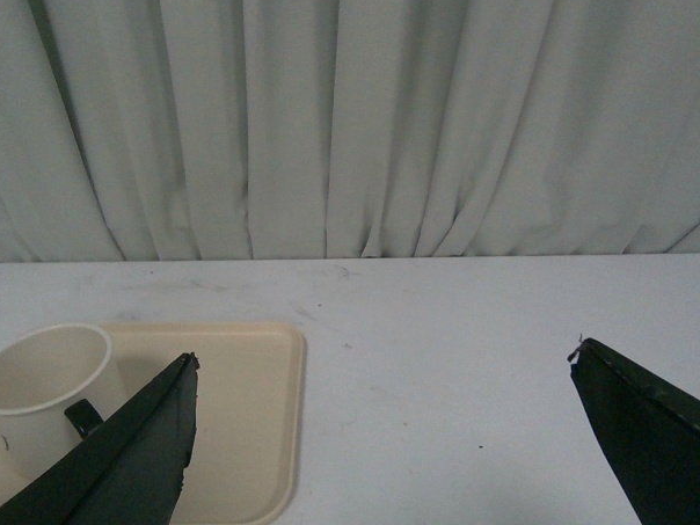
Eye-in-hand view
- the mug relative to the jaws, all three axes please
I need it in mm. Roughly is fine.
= left 260, then down 219, then forward 198
